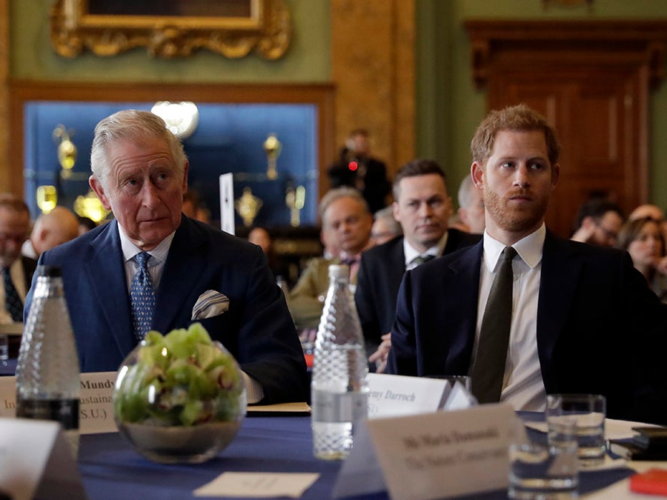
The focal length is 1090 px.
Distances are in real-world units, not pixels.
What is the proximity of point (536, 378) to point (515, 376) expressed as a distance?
0.18ft

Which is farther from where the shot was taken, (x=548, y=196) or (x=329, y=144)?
(x=329, y=144)

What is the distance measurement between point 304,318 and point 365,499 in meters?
3.91

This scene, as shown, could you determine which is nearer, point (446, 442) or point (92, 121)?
point (446, 442)

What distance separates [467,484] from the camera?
4.87ft

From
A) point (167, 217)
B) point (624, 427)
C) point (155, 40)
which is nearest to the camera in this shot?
point (624, 427)

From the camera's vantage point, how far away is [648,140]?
11.8 metres

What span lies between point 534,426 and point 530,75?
10077mm

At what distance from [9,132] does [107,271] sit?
29.0 feet

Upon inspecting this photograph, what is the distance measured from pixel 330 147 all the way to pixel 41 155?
10.6 feet

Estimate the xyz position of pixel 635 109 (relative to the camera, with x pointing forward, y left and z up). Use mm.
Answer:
(11783, -3278, 1528)

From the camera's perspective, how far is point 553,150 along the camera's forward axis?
3.07 m

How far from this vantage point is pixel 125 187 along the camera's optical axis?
271cm

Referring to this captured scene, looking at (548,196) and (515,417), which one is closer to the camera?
(515,417)

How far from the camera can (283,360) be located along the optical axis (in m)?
2.58

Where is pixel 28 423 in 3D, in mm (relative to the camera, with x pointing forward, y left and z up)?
(1407, 394, -224)

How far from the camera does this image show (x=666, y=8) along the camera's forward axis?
460 inches

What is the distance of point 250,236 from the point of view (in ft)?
28.4

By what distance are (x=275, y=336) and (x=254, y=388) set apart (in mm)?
317

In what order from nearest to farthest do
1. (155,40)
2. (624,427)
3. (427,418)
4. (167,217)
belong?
(427,418) → (624,427) → (167,217) → (155,40)

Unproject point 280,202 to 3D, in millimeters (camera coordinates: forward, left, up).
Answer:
(11957, 582, 521)

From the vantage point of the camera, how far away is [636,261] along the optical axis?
19.1 feet

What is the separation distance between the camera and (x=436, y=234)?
15.9 feet
